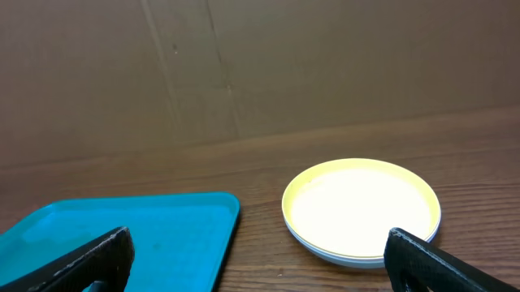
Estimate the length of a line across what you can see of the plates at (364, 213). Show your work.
Real size ≈ 17.9 cm
Edge pixels: (283, 213), (440, 213)
Size in pixels = 440 − 283 = 157 px
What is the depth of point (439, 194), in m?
0.348
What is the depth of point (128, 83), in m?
0.635
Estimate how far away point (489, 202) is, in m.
0.319
